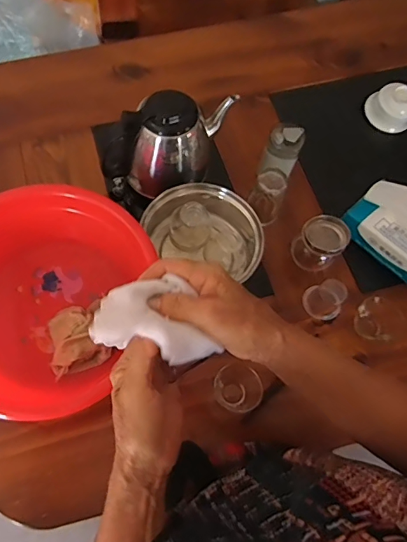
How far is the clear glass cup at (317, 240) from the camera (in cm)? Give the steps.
Endpoints: (341, 219), (297, 265)
Physical size ≈ 9.2 cm
Apparent size = √((341 − 297)² + (265 − 219)²) = 64 px
Focal length ≈ 450 px
Distance from the camera = focal length × physical size ÷ apparent size = 450 × 9.2 ÷ 64 = 64.7 cm
